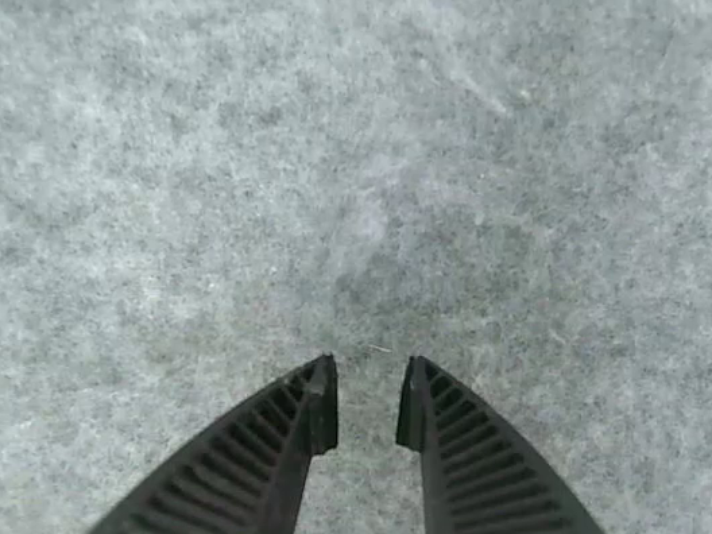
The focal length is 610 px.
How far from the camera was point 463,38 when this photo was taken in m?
0.153

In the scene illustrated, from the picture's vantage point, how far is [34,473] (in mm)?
141

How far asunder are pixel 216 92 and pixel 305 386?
0.247 ft

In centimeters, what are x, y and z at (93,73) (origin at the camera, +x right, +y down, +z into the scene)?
(-6.2, -4.6, 14.6)

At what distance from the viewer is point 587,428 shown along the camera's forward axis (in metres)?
0.152

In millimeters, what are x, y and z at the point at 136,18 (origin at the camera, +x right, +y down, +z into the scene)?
(-52, -59, 147)

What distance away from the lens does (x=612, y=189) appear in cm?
15.5

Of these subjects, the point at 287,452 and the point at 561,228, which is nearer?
the point at 287,452

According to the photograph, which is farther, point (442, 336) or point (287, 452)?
point (442, 336)

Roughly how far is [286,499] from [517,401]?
7.3cm

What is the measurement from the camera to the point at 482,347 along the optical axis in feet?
0.496

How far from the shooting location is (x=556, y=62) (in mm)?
154

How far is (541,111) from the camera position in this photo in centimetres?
15.4

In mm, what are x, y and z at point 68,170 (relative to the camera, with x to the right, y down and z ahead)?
(-67, -23, 145)

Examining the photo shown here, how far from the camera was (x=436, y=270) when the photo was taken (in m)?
0.151

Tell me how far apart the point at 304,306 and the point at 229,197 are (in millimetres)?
32

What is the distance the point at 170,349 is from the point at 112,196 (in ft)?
0.127

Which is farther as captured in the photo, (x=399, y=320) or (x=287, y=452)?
(x=399, y=320)

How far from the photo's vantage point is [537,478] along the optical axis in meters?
0.096

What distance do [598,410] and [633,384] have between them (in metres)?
0.011
